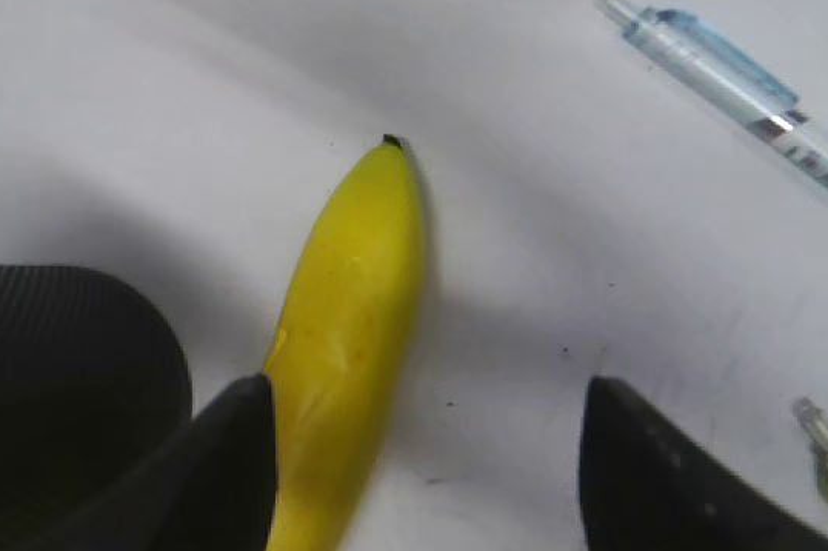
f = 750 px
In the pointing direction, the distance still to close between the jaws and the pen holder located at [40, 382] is 2 centimetres.
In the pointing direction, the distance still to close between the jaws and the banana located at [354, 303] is 7 centimetres.
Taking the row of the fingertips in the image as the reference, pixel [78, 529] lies below it.
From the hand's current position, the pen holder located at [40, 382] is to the left.
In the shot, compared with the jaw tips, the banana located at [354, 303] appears higher.
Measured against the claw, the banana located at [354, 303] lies left.
